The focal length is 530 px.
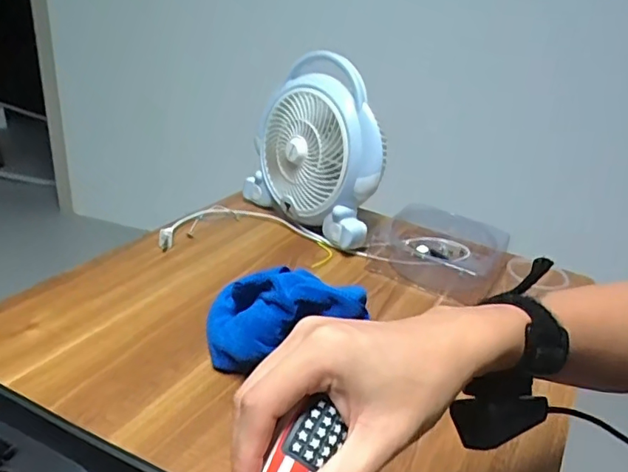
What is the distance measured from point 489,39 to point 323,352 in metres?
0.331

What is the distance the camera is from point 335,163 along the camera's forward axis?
78.9cm

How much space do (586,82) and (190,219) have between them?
0.595 metres

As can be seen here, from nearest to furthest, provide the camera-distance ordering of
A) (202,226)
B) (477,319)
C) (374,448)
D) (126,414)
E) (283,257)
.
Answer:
(374,448) → (477,319) → (126,414) → (283,257) → (202,226)

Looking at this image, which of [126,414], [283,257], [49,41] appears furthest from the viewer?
[49,41]

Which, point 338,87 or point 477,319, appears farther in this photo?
point 338,87

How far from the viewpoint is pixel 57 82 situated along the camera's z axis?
2556 millimetres

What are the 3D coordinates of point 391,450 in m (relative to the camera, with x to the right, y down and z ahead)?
(0.037, 0.102, 0.254)

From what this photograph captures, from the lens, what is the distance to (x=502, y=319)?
1.036 feet

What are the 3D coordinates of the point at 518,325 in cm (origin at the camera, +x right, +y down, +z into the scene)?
(12.2, 5.3, 31.8)

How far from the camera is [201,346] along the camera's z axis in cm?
58.1

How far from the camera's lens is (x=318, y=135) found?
2.636 feet

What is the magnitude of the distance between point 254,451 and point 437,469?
0.864ft

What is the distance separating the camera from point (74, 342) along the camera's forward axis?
0.578m

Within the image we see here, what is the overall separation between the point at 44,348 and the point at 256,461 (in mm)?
408

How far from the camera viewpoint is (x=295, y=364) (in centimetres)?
25.5

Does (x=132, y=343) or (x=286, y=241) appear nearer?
(x=132, y=343)

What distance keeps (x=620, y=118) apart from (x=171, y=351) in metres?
0.572

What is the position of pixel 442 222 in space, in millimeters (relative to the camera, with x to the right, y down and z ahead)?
(208, -22, 863)

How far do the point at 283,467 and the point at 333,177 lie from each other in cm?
58.3

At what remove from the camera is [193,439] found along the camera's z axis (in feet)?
1.529

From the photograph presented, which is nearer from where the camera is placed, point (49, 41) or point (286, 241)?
point (286, 241)

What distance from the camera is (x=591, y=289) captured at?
14.63 inches
